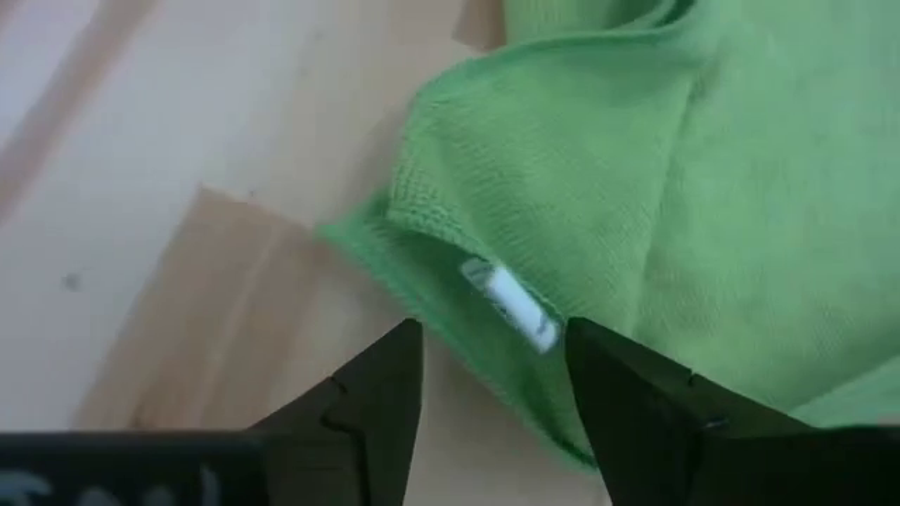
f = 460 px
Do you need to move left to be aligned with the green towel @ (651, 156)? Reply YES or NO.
NO.
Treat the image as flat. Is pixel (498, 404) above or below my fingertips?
Below.
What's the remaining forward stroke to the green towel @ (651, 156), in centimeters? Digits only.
4.1
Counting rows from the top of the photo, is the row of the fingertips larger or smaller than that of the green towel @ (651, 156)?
Larger.
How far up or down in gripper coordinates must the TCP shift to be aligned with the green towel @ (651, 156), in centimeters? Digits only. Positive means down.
-3.6
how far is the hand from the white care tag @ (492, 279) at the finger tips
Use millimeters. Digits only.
14
